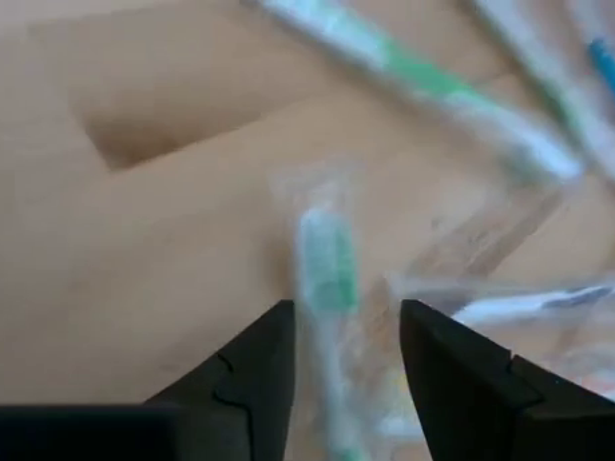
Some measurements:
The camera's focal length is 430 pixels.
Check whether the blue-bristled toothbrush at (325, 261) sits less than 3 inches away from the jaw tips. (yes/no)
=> yes
